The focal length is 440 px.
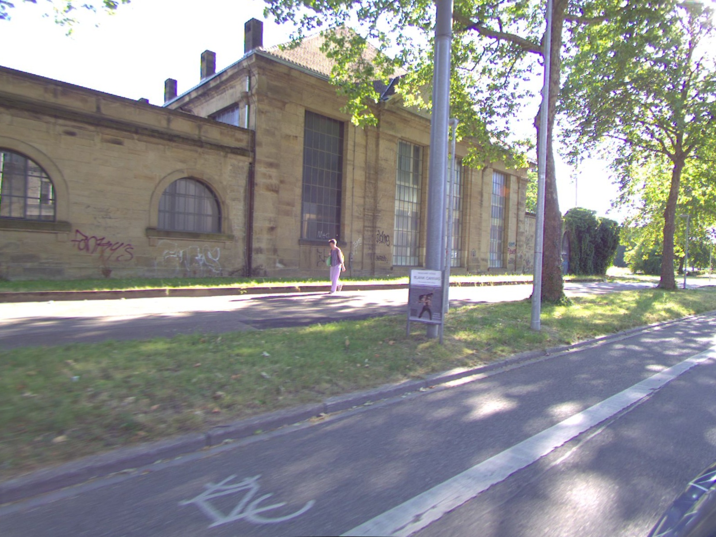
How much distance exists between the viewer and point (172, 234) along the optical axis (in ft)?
47.5

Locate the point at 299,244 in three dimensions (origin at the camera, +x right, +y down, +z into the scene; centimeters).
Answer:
(-240, -94, 1808)

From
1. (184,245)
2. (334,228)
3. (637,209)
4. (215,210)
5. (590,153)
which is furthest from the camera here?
(637,209)

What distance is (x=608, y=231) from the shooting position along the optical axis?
1631 inches

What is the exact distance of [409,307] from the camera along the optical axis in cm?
771

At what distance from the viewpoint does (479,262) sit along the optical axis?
2738 centimetres

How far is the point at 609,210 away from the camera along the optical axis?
47.3 meters

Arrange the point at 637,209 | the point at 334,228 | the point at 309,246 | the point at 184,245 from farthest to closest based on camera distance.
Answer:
the point at 637,209 > the point at 334,228 > the point at 309,246 > the point at 184,245

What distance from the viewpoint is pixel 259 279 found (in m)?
14.0

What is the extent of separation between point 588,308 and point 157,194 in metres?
13.4

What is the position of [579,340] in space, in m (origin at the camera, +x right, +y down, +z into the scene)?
(4.43, 1.39, 9.02)

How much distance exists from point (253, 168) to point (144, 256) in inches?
197

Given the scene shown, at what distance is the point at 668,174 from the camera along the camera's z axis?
2612 centimetres

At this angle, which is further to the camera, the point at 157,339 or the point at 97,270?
the point at 97,270

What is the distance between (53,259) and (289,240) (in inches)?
315

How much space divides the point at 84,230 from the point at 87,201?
2.73ft

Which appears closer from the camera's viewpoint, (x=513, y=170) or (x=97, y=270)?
(x=97, y=270)

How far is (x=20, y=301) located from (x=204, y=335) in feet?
17.4

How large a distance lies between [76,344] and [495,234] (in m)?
27.5

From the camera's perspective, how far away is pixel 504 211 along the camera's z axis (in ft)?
101

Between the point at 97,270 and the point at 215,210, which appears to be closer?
the point at 97,270

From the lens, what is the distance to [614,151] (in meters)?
27.0

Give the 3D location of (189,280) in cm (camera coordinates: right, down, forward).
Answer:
(-487, 35, 1274)
